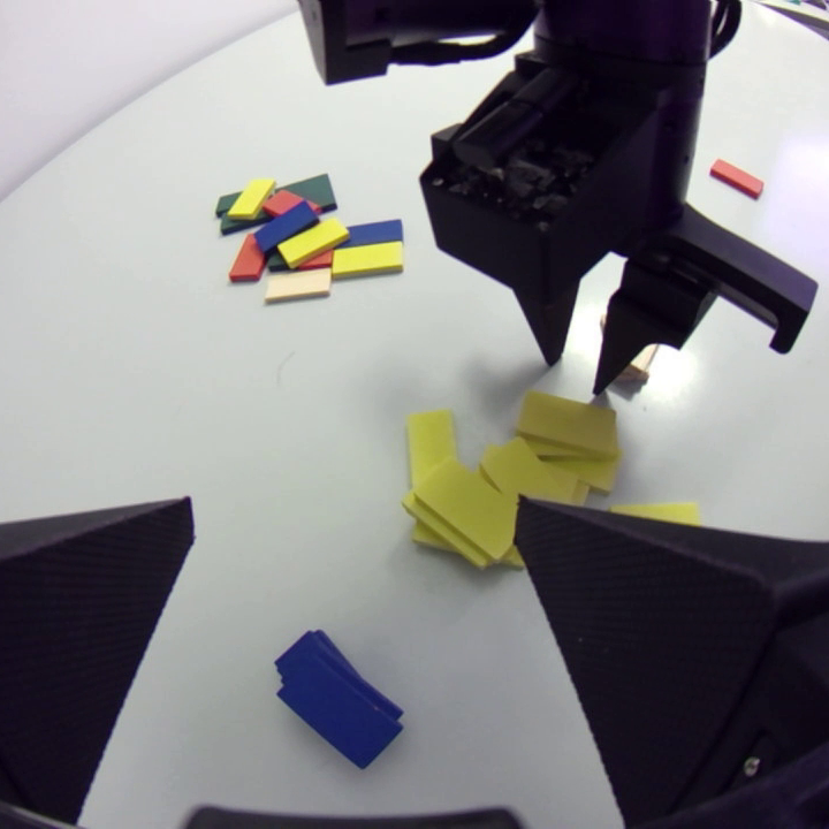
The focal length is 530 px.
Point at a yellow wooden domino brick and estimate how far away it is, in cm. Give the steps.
Location: (324, 234)
Endpoints: (284, 258), (342, 225)
Span in the image = sqrt((342 - 284)**2 + (258 - 225)**2) = 67 px
Physical span ~ 4.2 cm
Depth = focal length * physical span / span in the image = 530 * 4.2 / 67 = 33.2 cm
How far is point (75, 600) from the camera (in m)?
0.063
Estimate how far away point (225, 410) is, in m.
0.272
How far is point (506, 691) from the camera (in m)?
0.168
